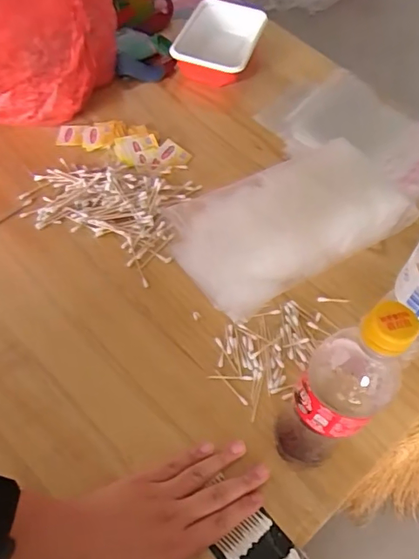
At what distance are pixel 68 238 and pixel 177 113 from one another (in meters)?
0.283

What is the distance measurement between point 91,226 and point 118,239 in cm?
3.8

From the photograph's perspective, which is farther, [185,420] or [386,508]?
[386,508]

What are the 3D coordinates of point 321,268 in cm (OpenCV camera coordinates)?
(13.1, -1.2, 58.6)

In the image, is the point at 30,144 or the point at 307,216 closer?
the point at 307,216

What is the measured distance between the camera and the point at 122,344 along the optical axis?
53.8 cm

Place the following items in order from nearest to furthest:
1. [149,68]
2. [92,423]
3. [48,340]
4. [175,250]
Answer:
[92,423]
[48,340]
[175,250]
[149,68]

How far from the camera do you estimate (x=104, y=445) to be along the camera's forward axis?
0.474m

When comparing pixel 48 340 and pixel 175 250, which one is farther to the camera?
pixel 175 250

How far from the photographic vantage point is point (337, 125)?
71.0 centimetres

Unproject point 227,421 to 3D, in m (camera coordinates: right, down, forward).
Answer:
(0.018, 0.143, 0.489)

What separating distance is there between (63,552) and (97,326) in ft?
0.789

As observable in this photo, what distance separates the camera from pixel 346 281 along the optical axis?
59.0 centimetres

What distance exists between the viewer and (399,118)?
0.718 m

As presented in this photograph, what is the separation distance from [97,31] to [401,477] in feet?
2.817

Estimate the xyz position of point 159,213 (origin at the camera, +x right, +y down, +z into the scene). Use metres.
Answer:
(-0.062, -0.081, 0.622)

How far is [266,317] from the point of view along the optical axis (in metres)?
0.558

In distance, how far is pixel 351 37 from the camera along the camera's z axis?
1.701 m

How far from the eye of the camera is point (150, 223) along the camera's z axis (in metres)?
0.613

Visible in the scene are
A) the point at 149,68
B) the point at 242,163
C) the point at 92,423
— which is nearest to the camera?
the point at 92,423

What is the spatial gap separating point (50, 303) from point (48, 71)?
12.71 inches

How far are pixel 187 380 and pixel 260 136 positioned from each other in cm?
38.9

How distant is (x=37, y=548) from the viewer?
0.360 metres
